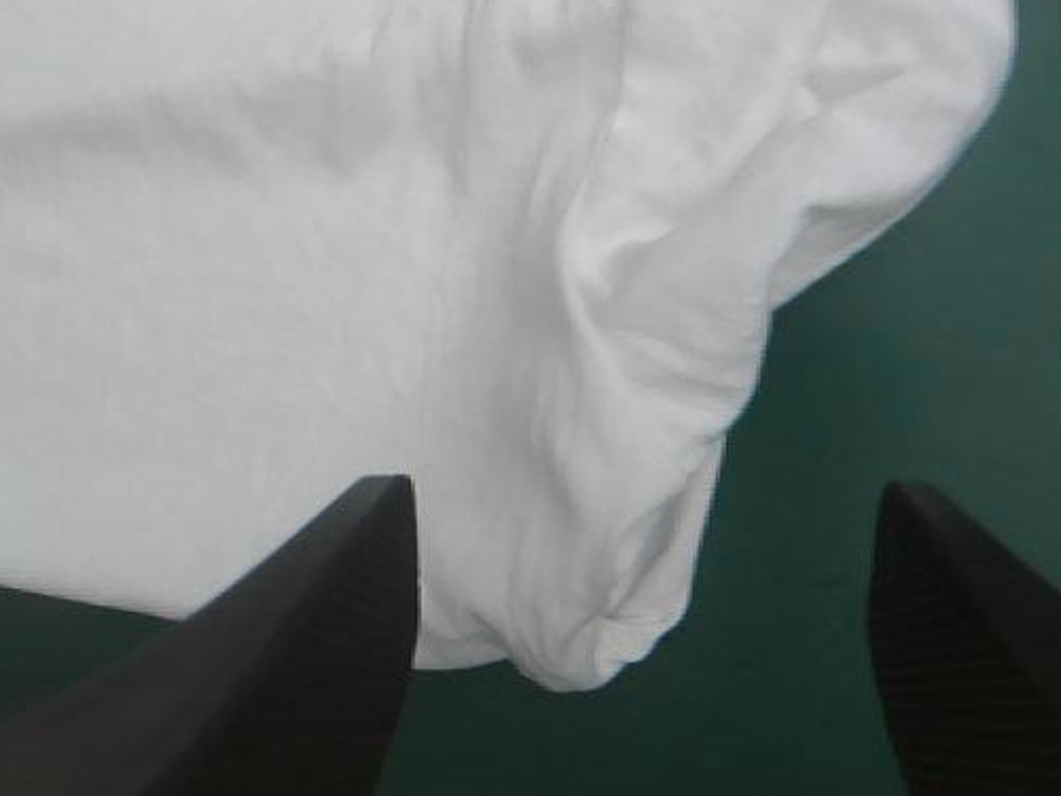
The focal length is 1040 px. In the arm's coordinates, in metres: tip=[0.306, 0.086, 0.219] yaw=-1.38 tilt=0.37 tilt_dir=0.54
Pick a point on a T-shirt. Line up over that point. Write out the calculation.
T-shirt: at (678, 331)
Going straight down, the gripper lands at: (705, 404)
Offset right in the picture ≈ -0.006 m
Offset up in the picture ≈ 0.017 m
Picture right, in the arm's axes = (cos(yaw), sin(yaw)) = (cos(-1.38), sin(-1.38)) = (0.190, -0.982)
Picture up, in the arm's axes = (-sin(yaw), cos(yaw)) = (0.982, 0.190)
Move = offset right · picture right + offset up · picture up = -0.006 · (0.190, -0.982) + 0.017 · (0.982, 0.190) = (0.016, 0.009) m
Goal = tip + move = (0.306, 0.086) + (0.016, 0.009) = (0.322, 0.095) m
Distance to move = √(0.016² + 0.009²) = 0.018 m
Lined up already (within 0.02 m)? 0.018 < 0.02, so yes
